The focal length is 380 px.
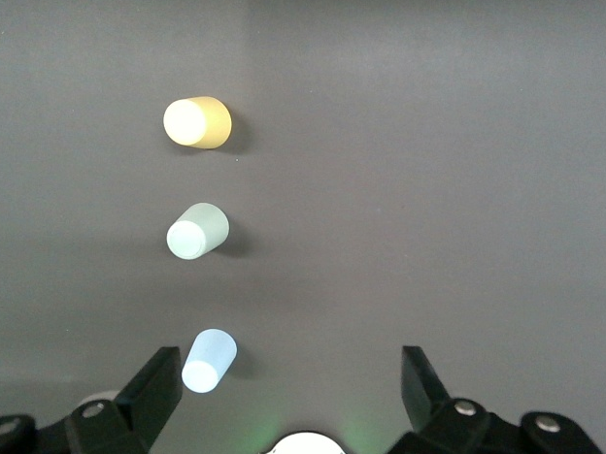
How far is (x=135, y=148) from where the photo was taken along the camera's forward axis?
0.579m

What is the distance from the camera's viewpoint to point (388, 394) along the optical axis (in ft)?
2.181

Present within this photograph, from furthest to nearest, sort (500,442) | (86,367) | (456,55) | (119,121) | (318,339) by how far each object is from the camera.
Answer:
(86,367), (318,339), (119,121), (456,55), (500,442)

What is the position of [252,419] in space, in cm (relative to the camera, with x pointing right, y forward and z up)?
(-9.3, 69.6, -35.9)

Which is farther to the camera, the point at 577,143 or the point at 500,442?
the point at 577,143

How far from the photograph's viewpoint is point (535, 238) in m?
0.578

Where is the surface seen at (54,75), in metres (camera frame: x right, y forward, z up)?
(-0.368, 0.558, 0.225)

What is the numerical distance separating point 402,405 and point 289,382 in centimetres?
20.7

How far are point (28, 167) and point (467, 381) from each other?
2.663ft

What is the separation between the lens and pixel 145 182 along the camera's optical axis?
0.592m

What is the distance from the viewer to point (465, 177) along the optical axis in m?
0.560

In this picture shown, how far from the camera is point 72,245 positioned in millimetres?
626

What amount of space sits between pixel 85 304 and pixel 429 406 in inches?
27.01

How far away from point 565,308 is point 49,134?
0.869 m

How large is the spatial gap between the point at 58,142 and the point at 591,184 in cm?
81.5

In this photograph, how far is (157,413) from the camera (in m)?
0.130

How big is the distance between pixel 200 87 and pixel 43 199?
31.8 cm

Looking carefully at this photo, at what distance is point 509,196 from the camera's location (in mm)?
564

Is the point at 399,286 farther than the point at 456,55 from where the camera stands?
Yes

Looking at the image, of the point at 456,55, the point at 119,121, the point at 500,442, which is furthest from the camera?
the point at 119,121

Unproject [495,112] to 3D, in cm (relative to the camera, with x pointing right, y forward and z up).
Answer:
(27.8, 53.4, 16.6)

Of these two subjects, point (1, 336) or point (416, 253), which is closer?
point (416, 253)

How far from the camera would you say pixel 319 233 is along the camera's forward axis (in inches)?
23.48
